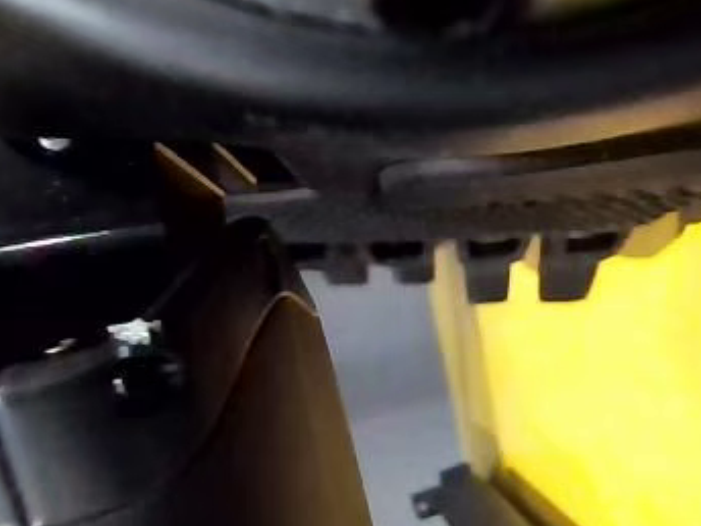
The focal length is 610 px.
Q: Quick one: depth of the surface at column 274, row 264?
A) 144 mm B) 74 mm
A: B)
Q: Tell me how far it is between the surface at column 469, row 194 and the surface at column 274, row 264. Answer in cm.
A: 2.4 cm.
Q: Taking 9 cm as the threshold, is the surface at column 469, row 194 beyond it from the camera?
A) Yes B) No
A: B)
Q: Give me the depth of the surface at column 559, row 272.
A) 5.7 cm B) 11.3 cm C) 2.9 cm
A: B)
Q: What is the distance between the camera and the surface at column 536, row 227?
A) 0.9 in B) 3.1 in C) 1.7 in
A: B)
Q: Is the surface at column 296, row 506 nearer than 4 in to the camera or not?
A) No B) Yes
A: B)
